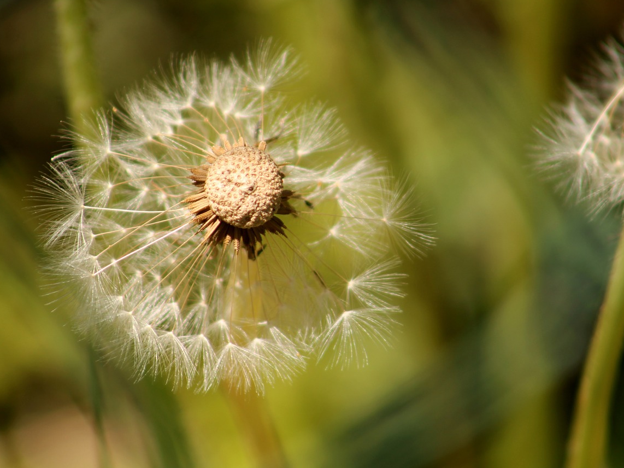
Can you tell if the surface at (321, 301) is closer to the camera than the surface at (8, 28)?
Yes

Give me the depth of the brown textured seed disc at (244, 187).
7.4 cm

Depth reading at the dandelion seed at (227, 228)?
8.0 cm

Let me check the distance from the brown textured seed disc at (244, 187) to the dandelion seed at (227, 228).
0.8 cm

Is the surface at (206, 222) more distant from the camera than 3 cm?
Yes

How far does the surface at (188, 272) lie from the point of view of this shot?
8.2 cm

